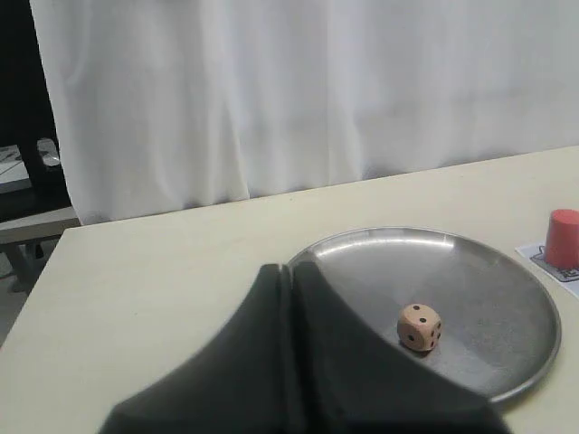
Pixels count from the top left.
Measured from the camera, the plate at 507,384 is 33.7 centimetres away.
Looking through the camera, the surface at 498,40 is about 67.2 centimetres away.
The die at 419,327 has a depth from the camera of 36.8 centimetres.
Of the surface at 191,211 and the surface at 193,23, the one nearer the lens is the surface at 193,23.
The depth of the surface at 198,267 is 53.4 centimetres.
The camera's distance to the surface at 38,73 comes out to 66.6 centimetres.
